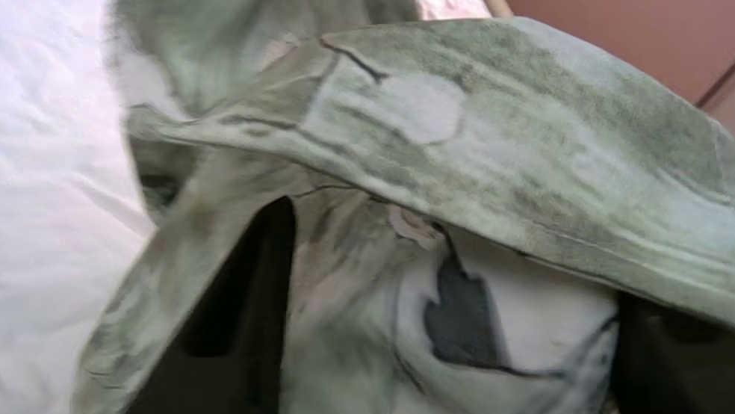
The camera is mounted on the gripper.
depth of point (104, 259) 0.432m
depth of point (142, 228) 0.469m
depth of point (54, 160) 0.530m
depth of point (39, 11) 0.750m
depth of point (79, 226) 0.449m
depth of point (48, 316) 0.378m
